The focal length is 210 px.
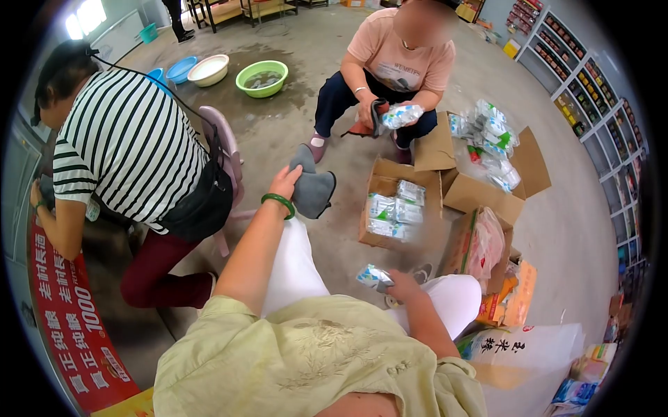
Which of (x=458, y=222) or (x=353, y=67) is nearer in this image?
(x=353, y=67)

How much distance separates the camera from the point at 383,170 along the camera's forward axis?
1.00 m

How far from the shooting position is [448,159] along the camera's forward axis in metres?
0.85

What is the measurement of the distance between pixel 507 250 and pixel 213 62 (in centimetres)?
220.0

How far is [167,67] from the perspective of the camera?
1.27 m

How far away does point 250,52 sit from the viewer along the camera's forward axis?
1.40m

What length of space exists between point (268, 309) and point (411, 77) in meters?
0.90

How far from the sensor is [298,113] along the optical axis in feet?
3.78

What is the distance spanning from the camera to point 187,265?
82.9 centimetres

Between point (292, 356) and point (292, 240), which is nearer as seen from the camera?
point (292, 356)

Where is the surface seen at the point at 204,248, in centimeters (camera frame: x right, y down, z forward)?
(-54.8, 17.8, 82.8)

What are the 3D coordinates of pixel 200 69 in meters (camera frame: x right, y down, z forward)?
(-0.932, -1.030, 1.120)

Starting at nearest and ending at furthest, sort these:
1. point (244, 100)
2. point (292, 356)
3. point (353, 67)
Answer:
point (292, 356) < point (353, 67) < point (244, 100)

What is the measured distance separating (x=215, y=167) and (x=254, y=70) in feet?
3.42

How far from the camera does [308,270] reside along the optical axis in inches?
19.70

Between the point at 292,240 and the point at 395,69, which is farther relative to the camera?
the point at 395,69

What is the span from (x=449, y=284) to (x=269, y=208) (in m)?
0.49

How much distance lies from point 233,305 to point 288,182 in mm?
285

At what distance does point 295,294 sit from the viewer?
45.7 cm

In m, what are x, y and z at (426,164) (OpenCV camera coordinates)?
(0.456, -0.204, 0.901)

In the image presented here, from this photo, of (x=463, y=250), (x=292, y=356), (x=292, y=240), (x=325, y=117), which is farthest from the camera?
(x=325, y=117)

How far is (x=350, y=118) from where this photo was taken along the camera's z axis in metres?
1.25

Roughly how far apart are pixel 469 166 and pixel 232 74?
166.1 cm
